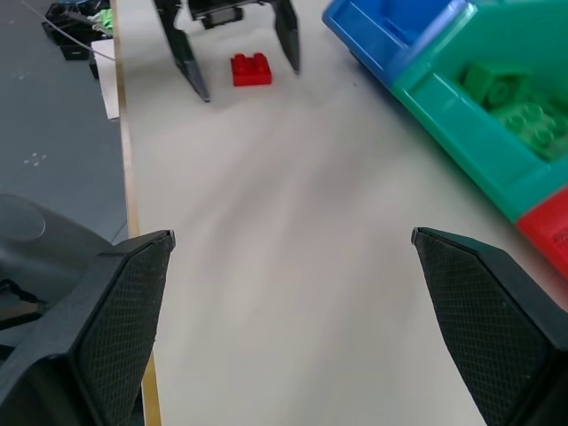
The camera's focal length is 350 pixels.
camera depth of the point at x=507, y=101 = 234 millimeters
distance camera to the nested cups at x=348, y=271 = not in the image
spatial distance the point at x=349, y=216 to the point at x=255, y=323 = 82 millimeters
